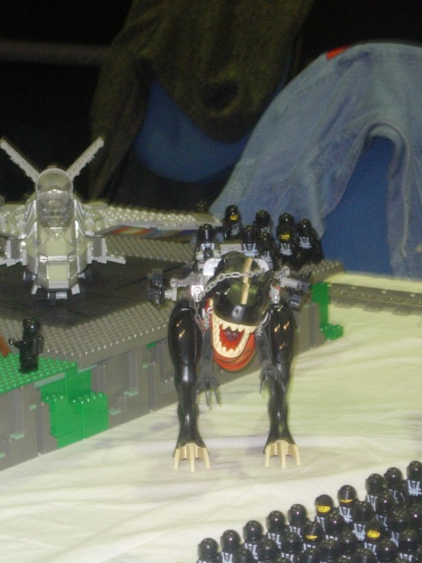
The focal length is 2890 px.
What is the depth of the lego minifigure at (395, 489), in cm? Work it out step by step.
Edges: (392, 467), (401, 507)
Physical size ≈ 3.0 cm
Apparent size = √((401 − 392)² + (507 − 467)²) = 41 px
Depth = focal length × physical size ÷ apparent size = 2890 × 3.0 ÷ 41 = 211.5 cm
